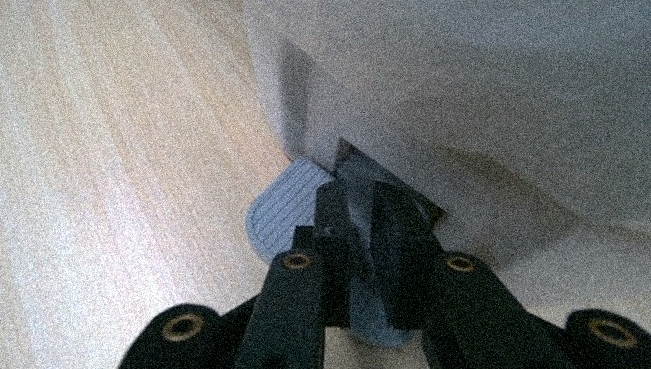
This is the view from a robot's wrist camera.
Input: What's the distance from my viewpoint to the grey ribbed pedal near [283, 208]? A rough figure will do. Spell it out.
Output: one hundred sixteen millimetres
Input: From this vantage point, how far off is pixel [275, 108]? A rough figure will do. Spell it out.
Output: one hundred nine millimetres
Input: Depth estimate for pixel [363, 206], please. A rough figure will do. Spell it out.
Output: one hundred twelve millimetres
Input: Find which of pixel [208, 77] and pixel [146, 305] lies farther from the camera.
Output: pixel [208, 77]
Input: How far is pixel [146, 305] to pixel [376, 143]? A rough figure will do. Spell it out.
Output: eighty-eight millimetres
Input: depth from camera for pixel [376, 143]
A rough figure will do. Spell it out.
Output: ninety-seven millimetres
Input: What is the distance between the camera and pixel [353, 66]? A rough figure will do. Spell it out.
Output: forty-six millimetres
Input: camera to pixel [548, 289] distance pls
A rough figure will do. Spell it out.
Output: ninety-one millimetres
